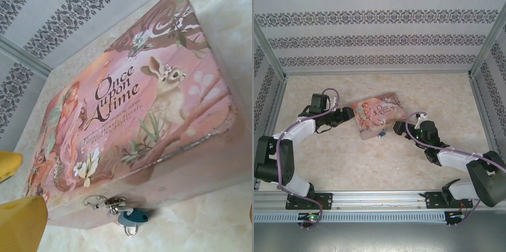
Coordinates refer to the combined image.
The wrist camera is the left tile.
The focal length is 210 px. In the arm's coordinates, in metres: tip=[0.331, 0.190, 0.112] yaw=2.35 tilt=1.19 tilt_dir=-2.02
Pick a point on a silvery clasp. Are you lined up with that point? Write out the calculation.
Silvery clasp: pixel (101, 201)
Going straight down, the gripper lands at: (234, 232)
Gap right in the image ~ -0.071 m
Gap up in the image ~ 0.021 m
Image right, in the arm's axes = (cos(yaw), sin(yaw)) = (cos(2.35), sin(2.35)) = (-0.703, 0.711)
Image up, in the arm's axes = (-sin(yaw), cos(yaw)) = (-0.711, -0.703)
Move = gap right * image right + gap up * image up = -0.071 * (-0.703, 0.711) + 0.021 * (-0.711, -0.703) = (0.035, -0.065) m
New position = tip + move = (0.331, 0.190) + (0.035, -0.065) = (0.366, 0.125) m
Distance to move = sqrt(0.035**2 + (-0.065)**2) = 0.074 m
Lined up (within 0.02 m)? 0.074 >= 0.02, so no
